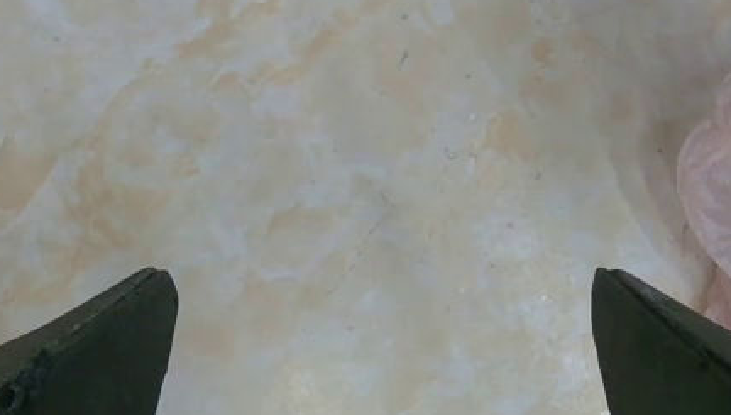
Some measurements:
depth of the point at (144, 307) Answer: approx. 13.1 cm
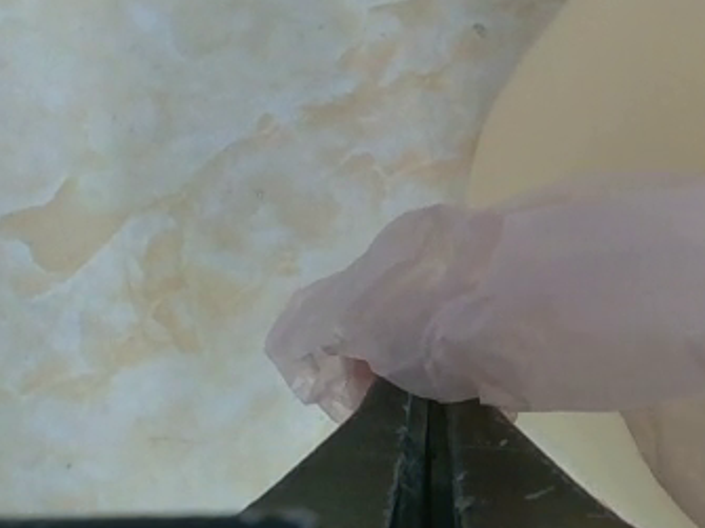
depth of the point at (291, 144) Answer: approx. 33.1 cm
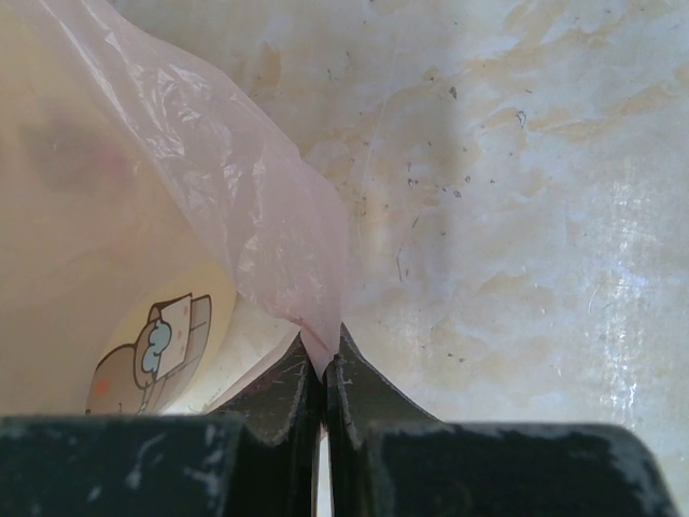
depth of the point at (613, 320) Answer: approx. 19.2 cm
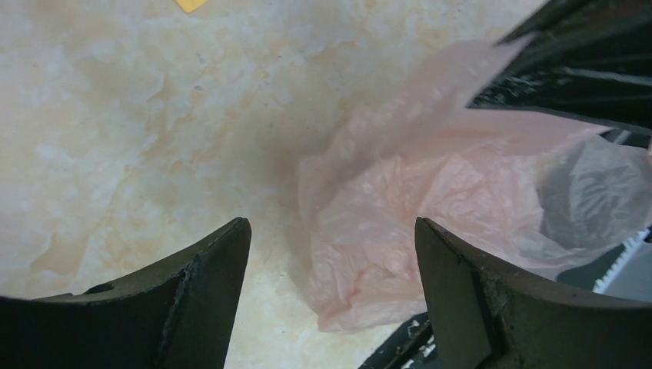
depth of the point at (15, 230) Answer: approx. 24.1 cm
